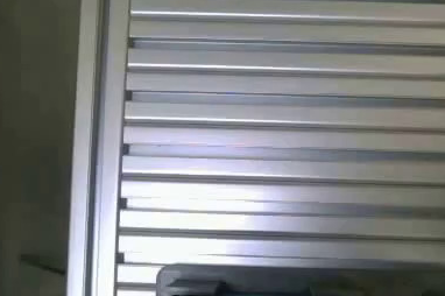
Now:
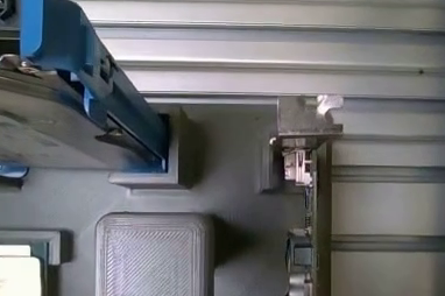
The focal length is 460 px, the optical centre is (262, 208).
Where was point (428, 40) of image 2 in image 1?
out of view
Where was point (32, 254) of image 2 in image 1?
out of view
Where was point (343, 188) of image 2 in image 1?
out of view
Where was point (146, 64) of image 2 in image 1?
[314, 236]
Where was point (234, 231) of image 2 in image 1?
out of view
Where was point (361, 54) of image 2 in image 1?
out of view
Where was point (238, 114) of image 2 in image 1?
[388, 279]
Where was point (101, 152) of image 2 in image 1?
out of view
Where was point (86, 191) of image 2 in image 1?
out of view
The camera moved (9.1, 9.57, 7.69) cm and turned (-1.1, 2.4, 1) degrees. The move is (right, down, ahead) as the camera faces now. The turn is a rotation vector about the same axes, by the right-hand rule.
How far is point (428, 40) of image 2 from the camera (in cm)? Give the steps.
In image 1: out of view, so can't triangulate
Estimated depth ~ 26.6 cm
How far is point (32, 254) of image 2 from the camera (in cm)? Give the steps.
In image 1: out of view, so can't triangulate
Estimated depth ~ 23.8 cm
